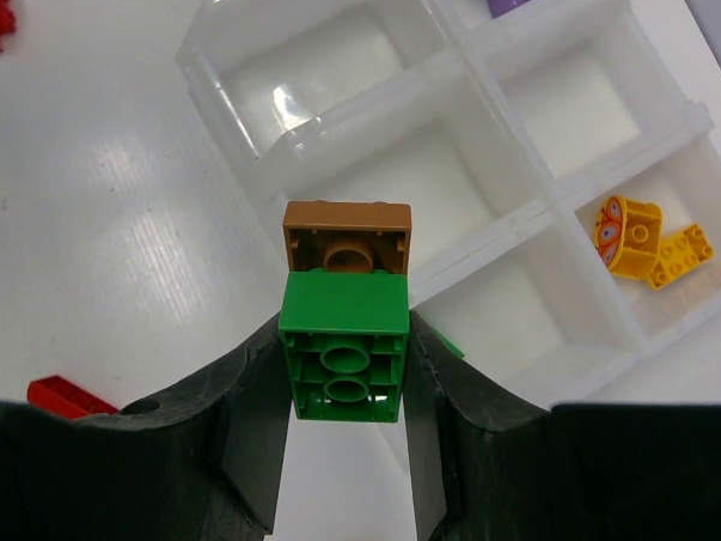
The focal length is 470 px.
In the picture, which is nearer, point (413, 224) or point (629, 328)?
point (629, 328)

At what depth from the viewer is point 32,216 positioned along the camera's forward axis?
371 mm

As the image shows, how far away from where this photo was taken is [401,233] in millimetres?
124

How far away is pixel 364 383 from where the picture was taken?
0.439ft

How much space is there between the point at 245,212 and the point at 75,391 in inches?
7.34

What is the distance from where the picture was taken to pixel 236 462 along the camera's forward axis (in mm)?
79

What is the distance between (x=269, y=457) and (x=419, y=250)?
29.6cm

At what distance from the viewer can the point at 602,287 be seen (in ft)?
1.02

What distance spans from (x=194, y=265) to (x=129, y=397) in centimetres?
11.4

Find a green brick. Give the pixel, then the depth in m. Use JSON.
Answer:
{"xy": [344, 350], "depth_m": 0.133}

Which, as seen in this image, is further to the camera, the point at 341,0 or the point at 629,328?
the point at 341,0

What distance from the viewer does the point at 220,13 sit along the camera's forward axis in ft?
1.05

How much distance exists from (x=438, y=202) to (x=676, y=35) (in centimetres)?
27.6

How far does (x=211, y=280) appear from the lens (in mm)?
377

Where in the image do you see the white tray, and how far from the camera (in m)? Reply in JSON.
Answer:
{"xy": [367, 91], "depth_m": 0.315}

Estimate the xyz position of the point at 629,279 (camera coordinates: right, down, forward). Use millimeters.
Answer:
(229, 8, 394)

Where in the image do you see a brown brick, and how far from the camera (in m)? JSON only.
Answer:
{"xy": [347, 235], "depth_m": 0.125}

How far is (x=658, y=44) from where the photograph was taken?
1.369 feet

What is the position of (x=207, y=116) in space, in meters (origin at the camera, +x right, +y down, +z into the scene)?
(-0.126, -0.127, 0.384)

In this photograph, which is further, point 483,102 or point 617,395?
point 617,395
